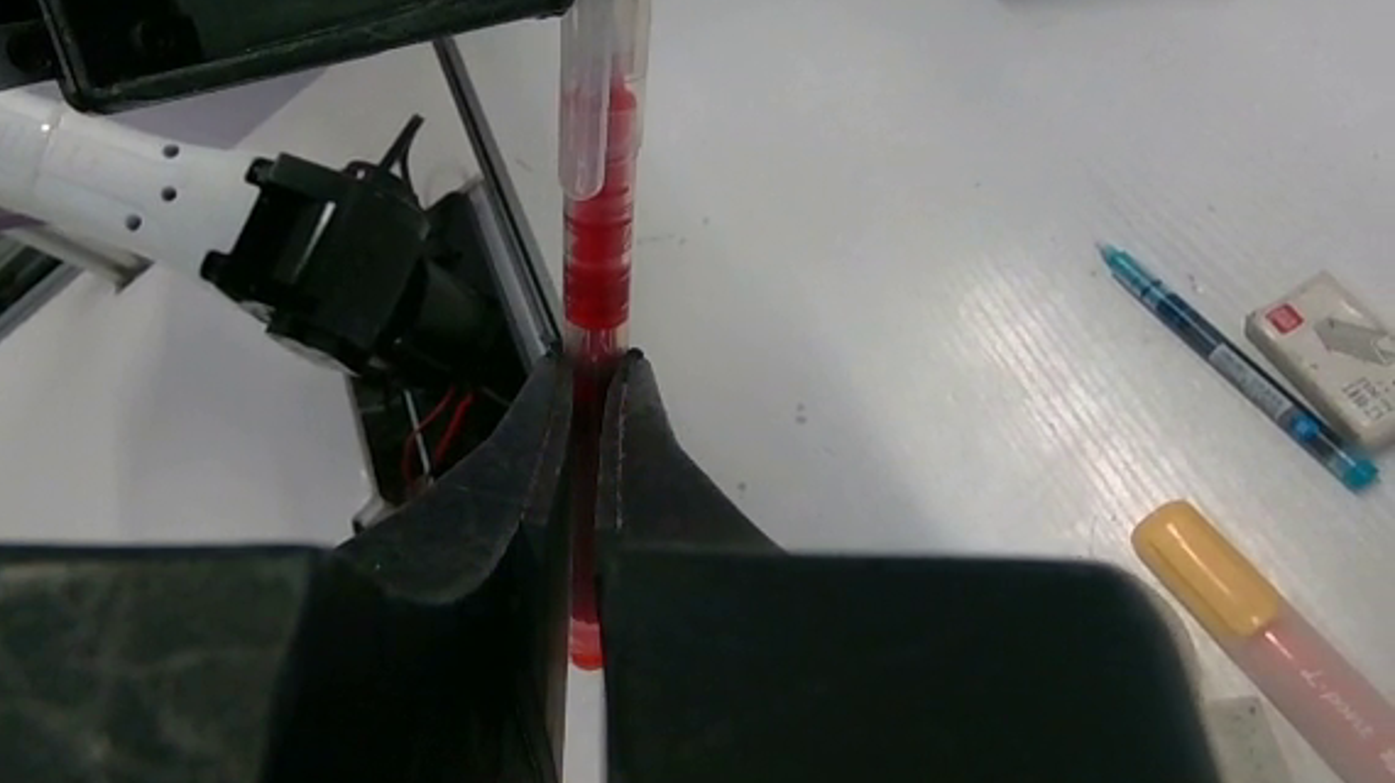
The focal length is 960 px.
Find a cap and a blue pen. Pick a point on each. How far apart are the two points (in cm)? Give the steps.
Cap: at (1185, 551), depth ≈ 30.8 cm
Blue pen: at (1315, 436), depth ≈ 31.1 cm
Difference across the image ≈ 5.8 cm
Depth difference = 31.1 - 30.8 = 0.3 cm
Total distance = √(difference across the image² + depth difference²) = √(5.8² + 0.3²) = 5.8 cm
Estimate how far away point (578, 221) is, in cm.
13.0
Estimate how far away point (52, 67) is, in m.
0.139
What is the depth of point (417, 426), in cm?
51.3
